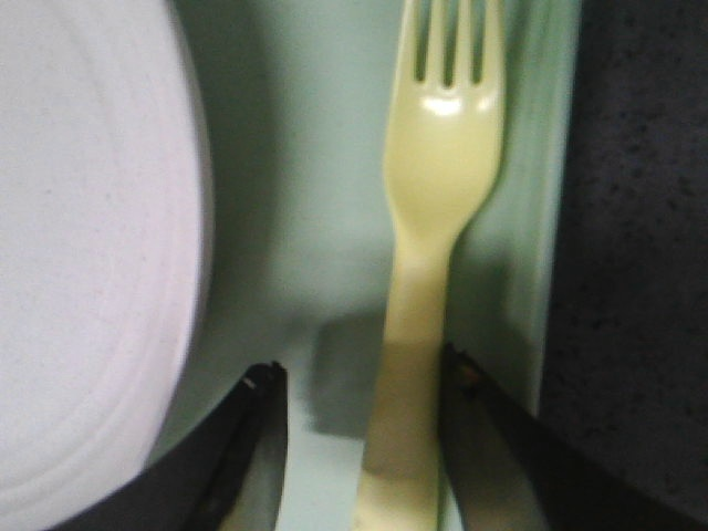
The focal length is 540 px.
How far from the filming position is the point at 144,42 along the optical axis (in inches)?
5.01

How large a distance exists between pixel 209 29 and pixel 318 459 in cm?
11.0

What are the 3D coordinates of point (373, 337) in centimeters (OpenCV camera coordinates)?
(0.6, 2.1, 13.2)

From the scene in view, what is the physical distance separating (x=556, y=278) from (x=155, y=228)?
9.6 cm

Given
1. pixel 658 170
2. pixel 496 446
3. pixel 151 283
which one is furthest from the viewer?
pixel 151 283

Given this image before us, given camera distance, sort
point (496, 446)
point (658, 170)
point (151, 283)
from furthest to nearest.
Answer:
1. point (151, 283)
2. point (658, 170)
3. point (496, 446)

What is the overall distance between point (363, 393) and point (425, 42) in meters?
0.083

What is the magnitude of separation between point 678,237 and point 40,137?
0.158 metres

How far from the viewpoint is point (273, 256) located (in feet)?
0.446

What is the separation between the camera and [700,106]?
0.111 meters

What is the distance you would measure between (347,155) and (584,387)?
75 mm

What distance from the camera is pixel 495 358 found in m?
0.123

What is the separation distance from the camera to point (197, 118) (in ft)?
0.395

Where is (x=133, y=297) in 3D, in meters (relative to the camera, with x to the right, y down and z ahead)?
(-0.056, 0.011, 0.141)

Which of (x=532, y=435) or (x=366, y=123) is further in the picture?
(x=366, y=123)

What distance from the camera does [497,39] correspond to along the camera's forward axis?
113 mm

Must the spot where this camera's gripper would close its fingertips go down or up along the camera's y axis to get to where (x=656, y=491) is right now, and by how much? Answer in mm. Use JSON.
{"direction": "down", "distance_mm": 21}

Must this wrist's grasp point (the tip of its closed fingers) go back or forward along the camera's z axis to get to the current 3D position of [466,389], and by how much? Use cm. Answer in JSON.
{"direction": "back", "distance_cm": 2.0}

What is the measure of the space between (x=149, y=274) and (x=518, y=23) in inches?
4.07

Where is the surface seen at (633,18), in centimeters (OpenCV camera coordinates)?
(5.8, -4.8, 11.2)

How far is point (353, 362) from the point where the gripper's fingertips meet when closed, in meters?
0.018

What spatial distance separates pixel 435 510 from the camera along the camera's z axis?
4.75 inches

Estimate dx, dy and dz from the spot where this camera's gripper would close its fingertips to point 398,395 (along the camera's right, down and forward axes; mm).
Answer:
(8, -1, 3)

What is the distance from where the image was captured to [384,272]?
130mm

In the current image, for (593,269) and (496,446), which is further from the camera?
(593,269)

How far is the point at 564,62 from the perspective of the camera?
110 millimetres

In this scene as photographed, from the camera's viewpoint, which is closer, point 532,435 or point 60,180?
point 532,435
